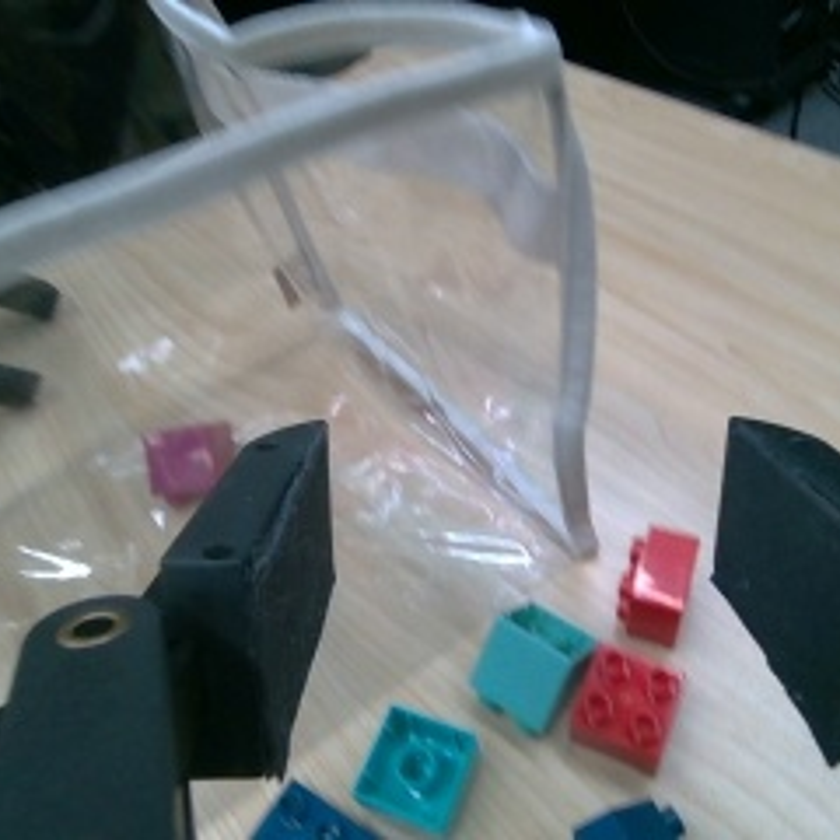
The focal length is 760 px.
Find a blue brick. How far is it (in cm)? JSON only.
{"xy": [537, 652], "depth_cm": 25.9}
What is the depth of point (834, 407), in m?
0.347
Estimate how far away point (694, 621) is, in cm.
29.0
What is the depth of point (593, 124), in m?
0.531
